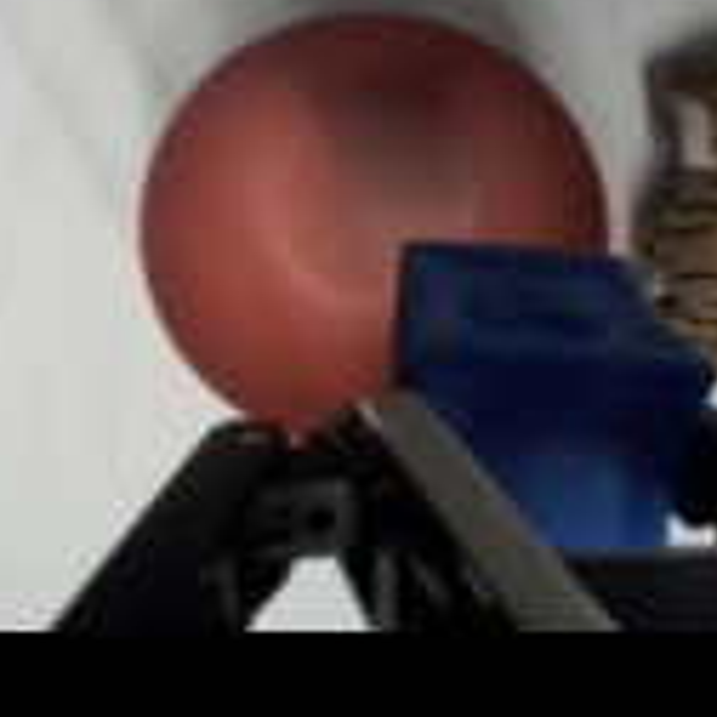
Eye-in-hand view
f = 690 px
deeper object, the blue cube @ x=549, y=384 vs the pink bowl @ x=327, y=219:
pink bowl
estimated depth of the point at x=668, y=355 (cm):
12.2
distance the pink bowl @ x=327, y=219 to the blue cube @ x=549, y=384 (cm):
20.0
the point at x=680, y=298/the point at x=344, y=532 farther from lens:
point at x=680, y=298
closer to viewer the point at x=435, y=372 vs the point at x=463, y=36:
point at x=435, y=372
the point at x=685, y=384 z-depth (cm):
12.3
